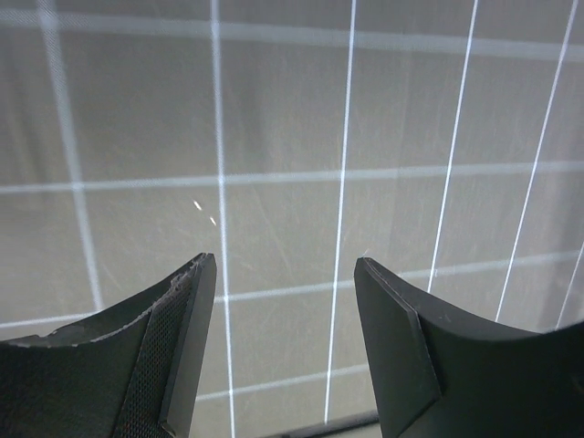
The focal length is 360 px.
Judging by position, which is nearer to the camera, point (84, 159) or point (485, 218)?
point (84, 159)

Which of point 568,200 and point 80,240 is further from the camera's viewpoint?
point 568,200

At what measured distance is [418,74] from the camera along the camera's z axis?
299 millimetres

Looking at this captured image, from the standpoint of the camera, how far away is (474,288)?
39.8cm

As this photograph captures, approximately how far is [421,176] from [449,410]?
0.949 feet

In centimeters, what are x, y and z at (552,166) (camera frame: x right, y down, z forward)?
(27.1, -5.7, 37.0)

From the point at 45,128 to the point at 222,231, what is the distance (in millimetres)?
144

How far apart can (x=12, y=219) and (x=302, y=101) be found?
0.231m

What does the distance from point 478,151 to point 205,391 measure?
1.152ft

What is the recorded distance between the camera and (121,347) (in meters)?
0.068

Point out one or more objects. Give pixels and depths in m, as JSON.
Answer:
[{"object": "black counter", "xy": [273, 109], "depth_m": 0.278}]

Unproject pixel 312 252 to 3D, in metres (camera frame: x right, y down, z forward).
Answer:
(0.018, 0.029, 0.328)

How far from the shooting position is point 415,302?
0.305 feet

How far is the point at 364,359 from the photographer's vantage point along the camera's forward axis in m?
0.389

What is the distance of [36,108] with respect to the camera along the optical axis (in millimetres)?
237

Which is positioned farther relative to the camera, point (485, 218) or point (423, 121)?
point (485, 218)

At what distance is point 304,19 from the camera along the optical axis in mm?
263

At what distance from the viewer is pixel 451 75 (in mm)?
307
